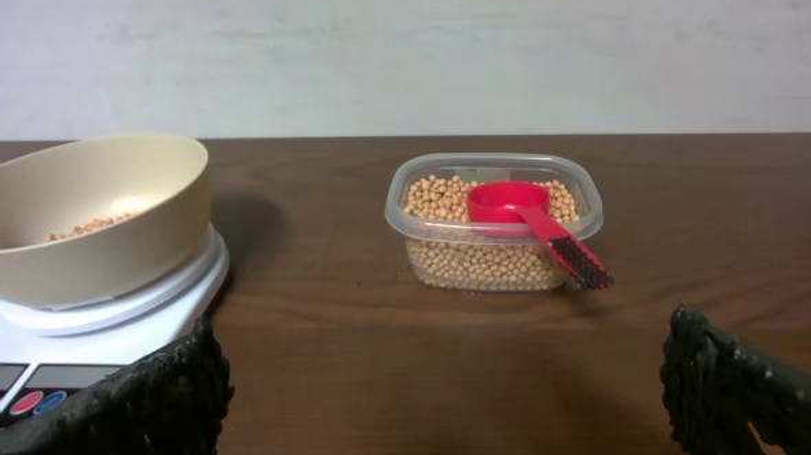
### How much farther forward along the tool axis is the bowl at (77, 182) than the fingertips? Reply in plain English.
Measured along the approach axis, the fingertips are short of the bowl at (77, 182) by 0.265m.

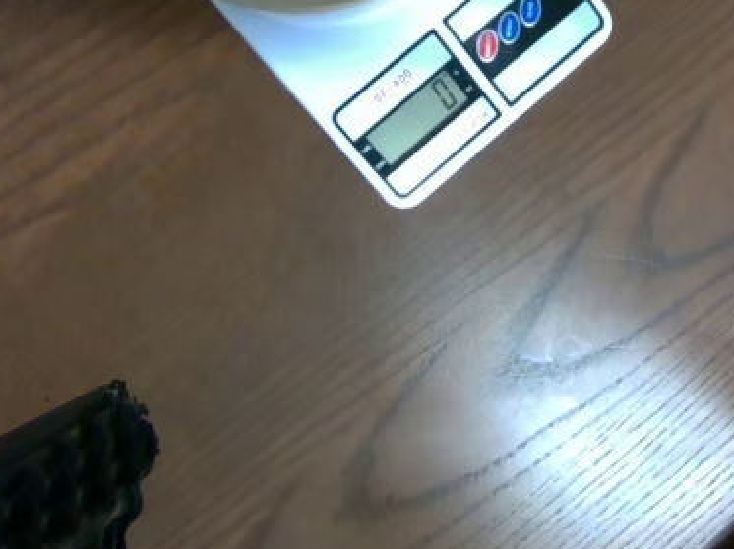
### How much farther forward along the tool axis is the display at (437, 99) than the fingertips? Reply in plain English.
Measured along the approach axis, the fingertips are short of the display at (437, 99) by 0.241m.

